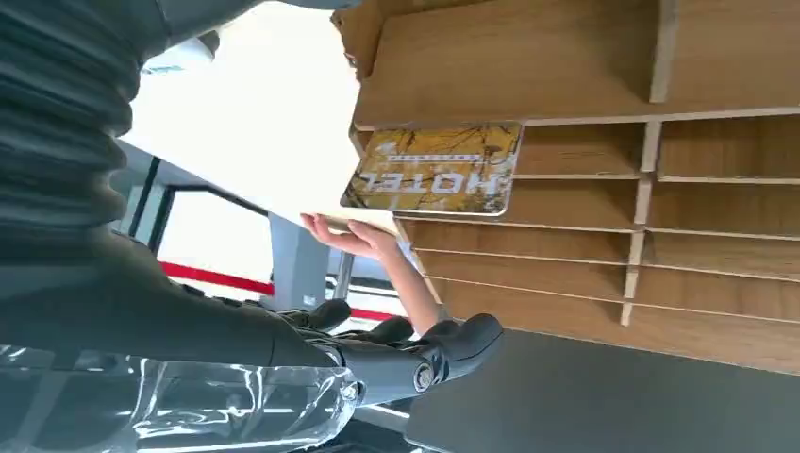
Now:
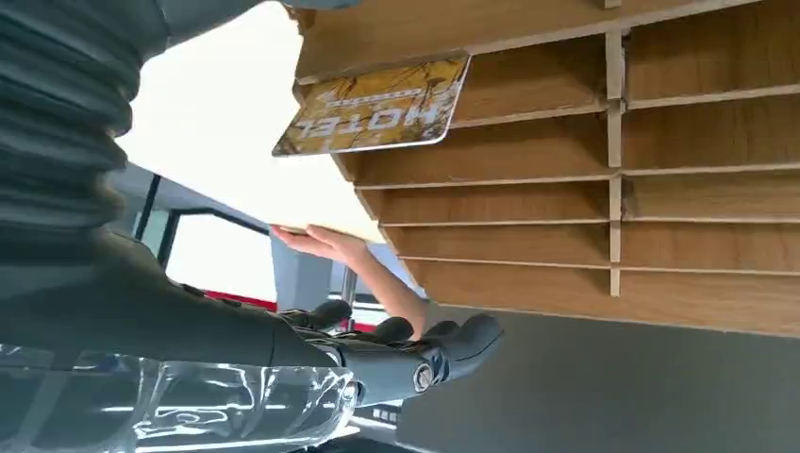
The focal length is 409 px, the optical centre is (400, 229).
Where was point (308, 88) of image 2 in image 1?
[367, 135]
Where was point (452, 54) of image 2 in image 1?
[506, 123]
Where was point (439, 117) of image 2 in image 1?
[498, 190]
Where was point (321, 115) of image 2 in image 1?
[384, 169]
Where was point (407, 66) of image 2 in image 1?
[463, 127]
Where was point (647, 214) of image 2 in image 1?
[664, 263]
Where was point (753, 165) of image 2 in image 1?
[764, 236]
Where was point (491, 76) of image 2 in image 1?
[538, 139]
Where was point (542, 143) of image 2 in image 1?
[574, 195]
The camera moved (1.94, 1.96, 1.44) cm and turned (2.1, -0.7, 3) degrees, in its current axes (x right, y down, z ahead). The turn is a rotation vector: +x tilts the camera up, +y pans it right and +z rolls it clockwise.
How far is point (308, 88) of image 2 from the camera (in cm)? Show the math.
Same point in image 1: (367, 135)
Lens distortion: small
Corrected for the turn = (367, 135) rotated by (-2.1, 0.7, -3) degrees = (368, 152)
Disparity in y = 152 − 88 = 64 px
Pixels from centre = 152 − 229 = -77 px
Depth = (focal length × move down − pixels from centre × move ahead) ÷ disparity = (409 × 1.96 − (-77) × 1.44) ÷ 64 = (801.64 − (-110.88)) ÷ 64 = 912.52 ÷ 64 = 14.3 cm
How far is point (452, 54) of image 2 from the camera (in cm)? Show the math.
Same point in image 1: (506, 123)
Lens distortion: small
Corrected for the turn = (506, 123) rotated by (-2.1, 0.7, -3) degrees = (505, 133)
Disparity in y = 133 − 54 = 79 px
Pixels from centre = 133 − 229 = -96 px
Depth = (focal length × move down − pixels from centre × move ahead) ÷ disparity = (409 × 1.96 − (-96) × 1.44) ÷ 79 = (801.64 − (-138.24)) ÷ 79 = 939.88 ÷ 79 = 11.9 cm
